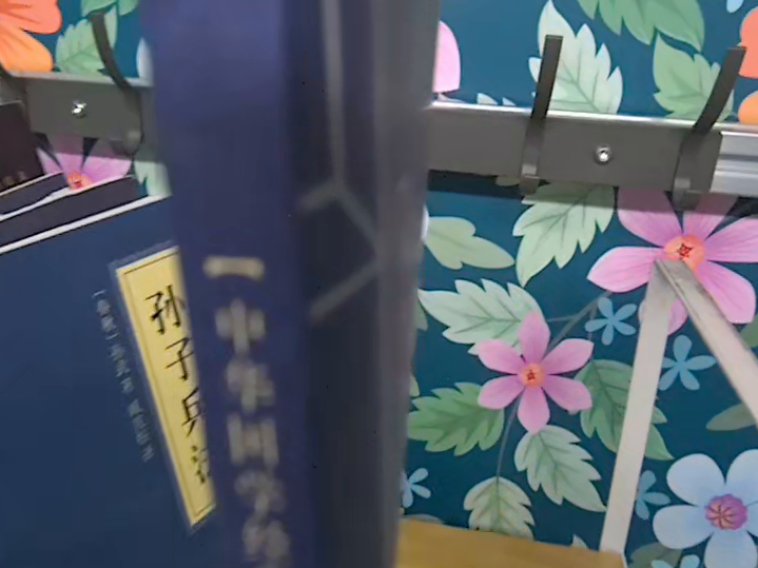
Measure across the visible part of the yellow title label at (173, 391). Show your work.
Physical span ~ 9.1 cm
Edges: (146, 257), (199, 521)
Span in the image = sqrt((199 - 146)**2 + (521 - 257)**2) = 269 px
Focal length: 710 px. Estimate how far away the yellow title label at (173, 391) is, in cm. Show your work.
Distance = focal length * physical span / span in the image = 710 * 9.1 / 269 = 24.0 cm
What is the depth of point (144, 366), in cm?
23.9
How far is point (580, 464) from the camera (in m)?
0.469
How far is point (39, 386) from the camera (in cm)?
20.5
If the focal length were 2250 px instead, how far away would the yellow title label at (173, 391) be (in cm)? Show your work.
Distance = focal length * physical span / span in the image = 2250 * 9.1 / 269 = 76.1 cm
